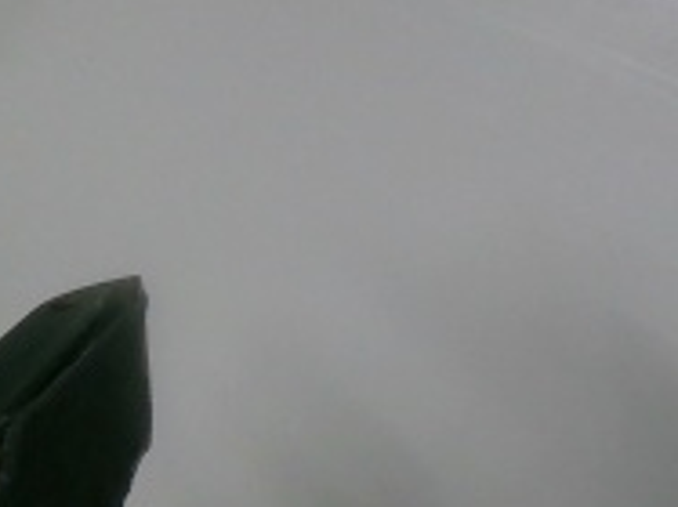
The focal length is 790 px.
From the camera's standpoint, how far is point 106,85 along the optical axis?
0.908 feet

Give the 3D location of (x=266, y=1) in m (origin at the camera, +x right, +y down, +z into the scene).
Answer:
(-0.026, -0.091, 0.291)

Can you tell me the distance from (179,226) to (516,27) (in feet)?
0.407

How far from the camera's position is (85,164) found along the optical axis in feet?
0.823

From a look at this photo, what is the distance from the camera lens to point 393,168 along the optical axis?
22.2cm

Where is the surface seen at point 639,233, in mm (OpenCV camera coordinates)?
(74, -5, 190)

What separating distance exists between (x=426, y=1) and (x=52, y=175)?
0.136 m

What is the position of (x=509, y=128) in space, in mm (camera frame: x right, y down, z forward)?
(49, -35, 224)

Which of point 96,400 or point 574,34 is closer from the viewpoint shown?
point 96,400

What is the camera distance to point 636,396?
163mm

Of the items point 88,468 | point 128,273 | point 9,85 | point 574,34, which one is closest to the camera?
point 88,468

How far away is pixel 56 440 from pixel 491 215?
0.149 meters

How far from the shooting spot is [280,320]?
0.195 m

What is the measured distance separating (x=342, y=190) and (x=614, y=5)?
0.362 ft

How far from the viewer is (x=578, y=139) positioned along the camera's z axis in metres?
0.215

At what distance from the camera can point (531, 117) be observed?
22.5 cm

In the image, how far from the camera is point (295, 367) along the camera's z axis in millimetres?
185

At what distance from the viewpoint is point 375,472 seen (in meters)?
0.164

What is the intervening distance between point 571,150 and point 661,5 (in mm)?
71

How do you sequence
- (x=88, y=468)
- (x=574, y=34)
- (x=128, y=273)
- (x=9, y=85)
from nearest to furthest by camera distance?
(x=88, y=468) → (x=128, y=273) → (x=574, y=34) → (x=9, y=85)

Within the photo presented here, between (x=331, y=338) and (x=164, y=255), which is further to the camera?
(x=164, y=255)

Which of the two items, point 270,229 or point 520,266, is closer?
point 520,266

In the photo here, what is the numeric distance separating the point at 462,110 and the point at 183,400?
0.115 m
